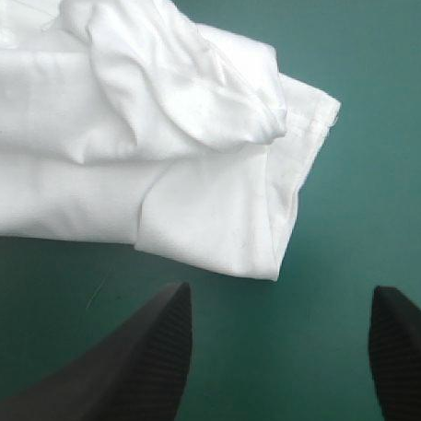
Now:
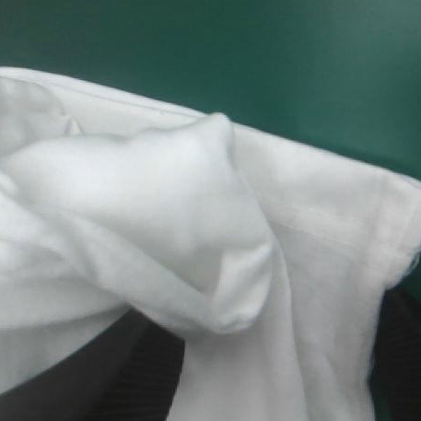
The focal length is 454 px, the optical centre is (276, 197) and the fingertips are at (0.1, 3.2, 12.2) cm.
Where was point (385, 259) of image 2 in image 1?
[319, 129]
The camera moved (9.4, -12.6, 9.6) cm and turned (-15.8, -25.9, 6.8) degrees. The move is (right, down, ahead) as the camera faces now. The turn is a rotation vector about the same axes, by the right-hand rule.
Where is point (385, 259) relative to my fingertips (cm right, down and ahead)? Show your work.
In image 1: (319, 129)
Lens distortion: small
Corrected for the turn = (319, 129) rotated by (15.8, 25.9, -6.8) degrees = (549, -55)
Shift in y = -55 - 259 = -314 px
Pixels from centre = -55 - 197 = -252 px
Depth = (focal length * move down - pixels from centre * move ahead) / shift = (454 * (-12.6) - (-252) * 9.6) / (-314) = (-5720.4 - (-2419.2)) / (-314) = -3301.2 / (-314) = 10.5 cm
Right of the camera = (x - centre x) * depth / focal length = (385 - 276) * 10.5 / 454 = 2.5 cm
Down from the camera = (y - centre y) * depth / focal length = (259 - 197) * 10.5 / 454 = 1.4 cm
Offset = (right, down, depth) - fingertips = (2.5, 1.4, 10.5) - (0.1, 3.2, 12.2) = (2.4, -1.8, -1.7) cm
Would the fingertips close on that exact spot? no
